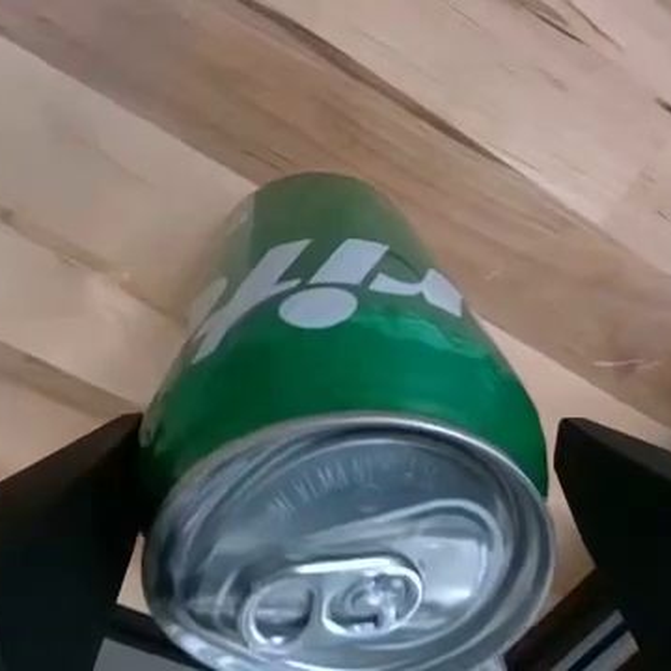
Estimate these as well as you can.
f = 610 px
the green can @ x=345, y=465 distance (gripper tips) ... 35 mm
